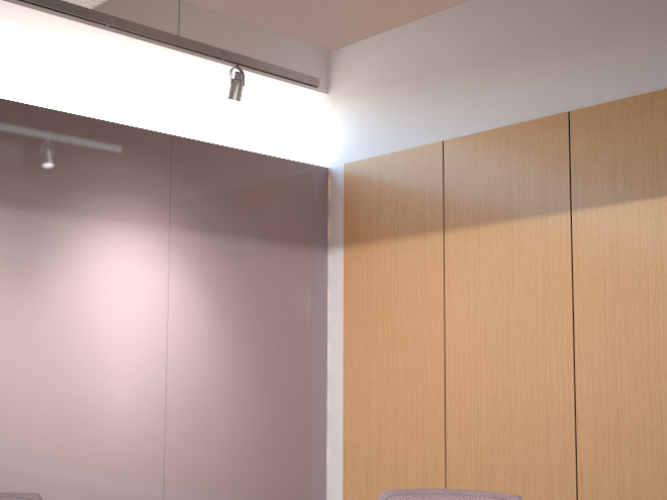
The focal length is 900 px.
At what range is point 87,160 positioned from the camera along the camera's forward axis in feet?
20.1

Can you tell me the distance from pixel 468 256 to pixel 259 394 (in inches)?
76.8

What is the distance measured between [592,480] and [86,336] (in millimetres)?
3417

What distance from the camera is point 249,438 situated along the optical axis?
6831 mm

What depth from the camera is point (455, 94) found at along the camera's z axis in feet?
22.0

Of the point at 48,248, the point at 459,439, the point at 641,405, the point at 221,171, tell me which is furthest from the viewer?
the point at 221,171

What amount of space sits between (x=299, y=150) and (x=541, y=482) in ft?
11.8

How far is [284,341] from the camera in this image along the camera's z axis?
7.16 metres

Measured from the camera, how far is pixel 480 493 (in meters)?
2.82

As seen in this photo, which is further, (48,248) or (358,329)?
(358,329)

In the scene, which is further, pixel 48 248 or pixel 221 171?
pixel 221 171

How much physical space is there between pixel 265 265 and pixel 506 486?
252cm

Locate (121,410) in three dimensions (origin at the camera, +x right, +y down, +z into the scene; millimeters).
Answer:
(-1447, 1100, 6127)

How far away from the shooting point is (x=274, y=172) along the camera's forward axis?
7.25 meters

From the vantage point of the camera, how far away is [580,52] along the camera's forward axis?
5.93 m

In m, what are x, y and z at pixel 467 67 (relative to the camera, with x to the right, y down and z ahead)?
(0.99, -1.35, 6.64)

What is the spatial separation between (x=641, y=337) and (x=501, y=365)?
41.6 inches

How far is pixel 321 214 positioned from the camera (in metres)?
7.56

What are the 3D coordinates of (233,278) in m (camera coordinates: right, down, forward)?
(-0.76, 0.22, 6.88)

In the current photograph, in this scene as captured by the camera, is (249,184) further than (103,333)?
Yes

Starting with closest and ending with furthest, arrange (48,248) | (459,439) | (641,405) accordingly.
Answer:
(641,405) < (48,248) < (459,439)

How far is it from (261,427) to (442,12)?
3.48m

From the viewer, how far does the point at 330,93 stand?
25.4 feet
